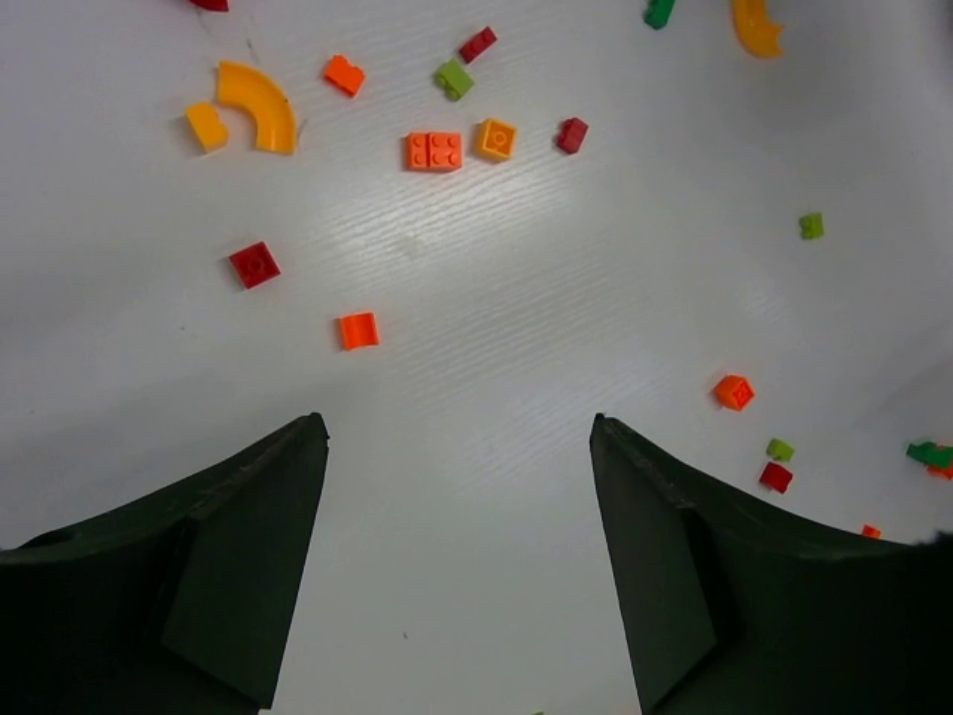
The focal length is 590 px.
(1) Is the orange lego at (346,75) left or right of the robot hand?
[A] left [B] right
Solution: [A] left
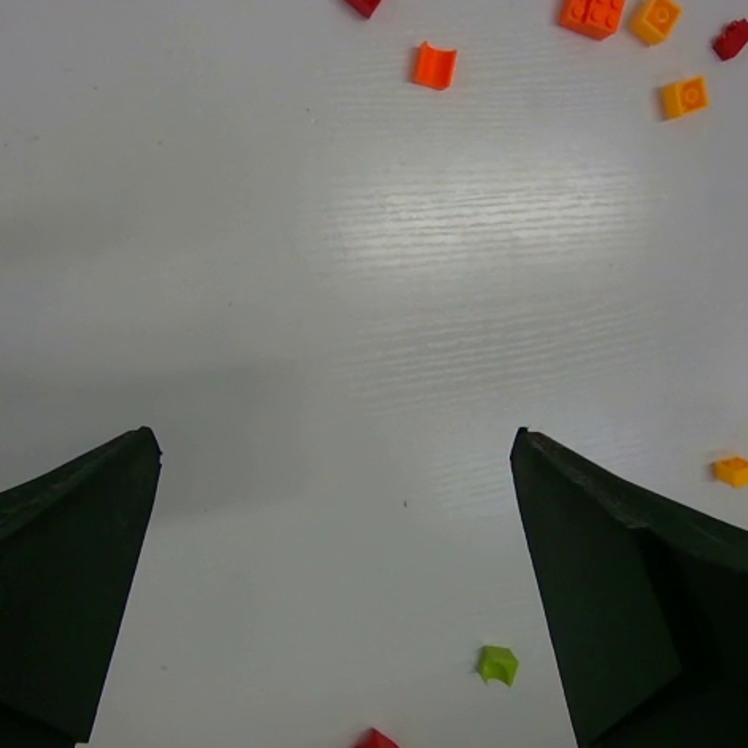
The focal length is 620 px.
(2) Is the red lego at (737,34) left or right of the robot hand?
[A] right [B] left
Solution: [A] right
